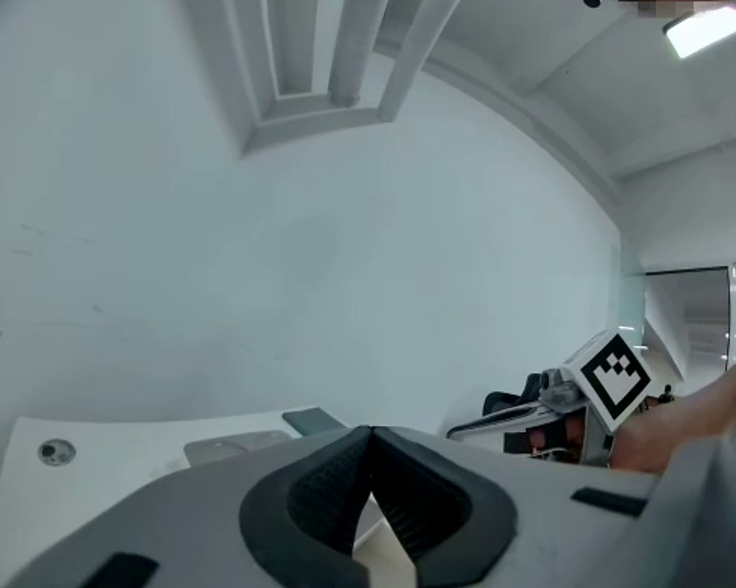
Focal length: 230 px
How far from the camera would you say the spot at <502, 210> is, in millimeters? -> 1022 millimeters
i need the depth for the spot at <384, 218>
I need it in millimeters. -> 882 millimeters
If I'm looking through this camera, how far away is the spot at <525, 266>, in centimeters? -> 102.5 centimeters
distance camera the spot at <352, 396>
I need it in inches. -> 31.3 inches
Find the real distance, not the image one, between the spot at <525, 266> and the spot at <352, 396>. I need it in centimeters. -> 103.2 centimeters
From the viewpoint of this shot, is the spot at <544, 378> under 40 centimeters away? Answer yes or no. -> yes
